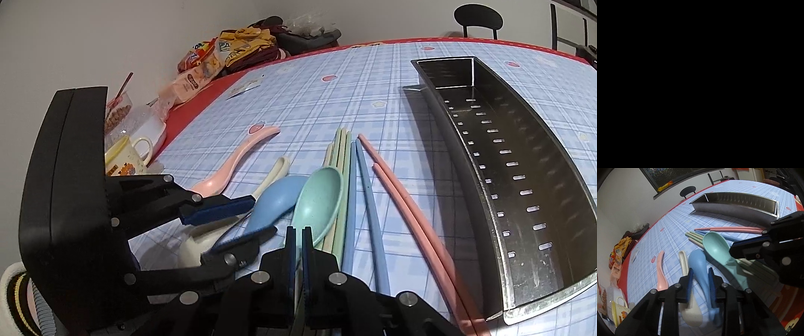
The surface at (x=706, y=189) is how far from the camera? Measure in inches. 18.3 in.
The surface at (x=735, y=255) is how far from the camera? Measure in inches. 3.6 in.
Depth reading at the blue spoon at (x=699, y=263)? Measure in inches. 4.9 in.
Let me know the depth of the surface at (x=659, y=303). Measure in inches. 2.3 in.
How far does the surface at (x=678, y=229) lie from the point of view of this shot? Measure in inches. 10.0 in.
